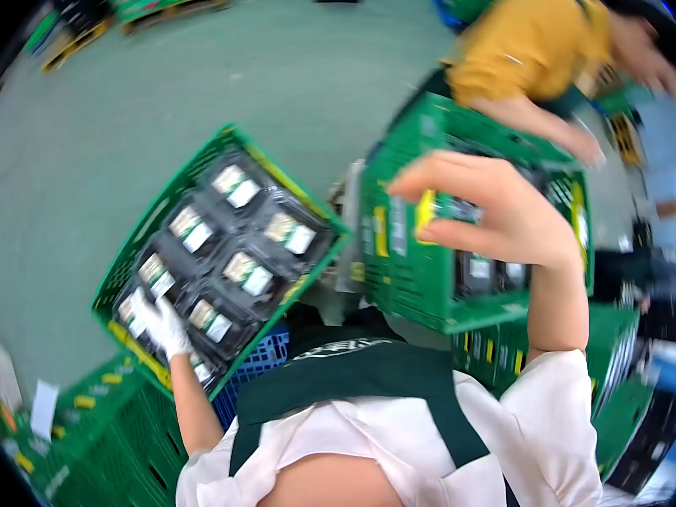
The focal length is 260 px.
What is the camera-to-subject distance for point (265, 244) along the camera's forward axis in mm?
560

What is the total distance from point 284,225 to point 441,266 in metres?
0.341

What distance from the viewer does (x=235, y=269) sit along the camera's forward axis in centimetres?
54.0

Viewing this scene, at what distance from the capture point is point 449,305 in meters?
0.364

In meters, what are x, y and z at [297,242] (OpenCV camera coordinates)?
(-0.089, -0.024, 0.565)

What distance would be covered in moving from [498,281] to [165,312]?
0.781 metres

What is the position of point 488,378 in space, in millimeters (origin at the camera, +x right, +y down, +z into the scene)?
(788, 665, 1091)

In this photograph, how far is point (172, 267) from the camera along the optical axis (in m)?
0.511

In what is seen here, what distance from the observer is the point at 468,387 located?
201 mm

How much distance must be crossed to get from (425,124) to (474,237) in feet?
0.994

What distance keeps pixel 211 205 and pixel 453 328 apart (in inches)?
21.39

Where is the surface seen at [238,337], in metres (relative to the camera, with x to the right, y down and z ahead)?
(-0.231, 0.191, 0.547)

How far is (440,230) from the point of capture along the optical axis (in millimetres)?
166

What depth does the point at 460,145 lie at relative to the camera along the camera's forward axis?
0.488 metres

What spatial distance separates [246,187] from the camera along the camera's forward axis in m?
0.548

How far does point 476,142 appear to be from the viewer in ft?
1.617
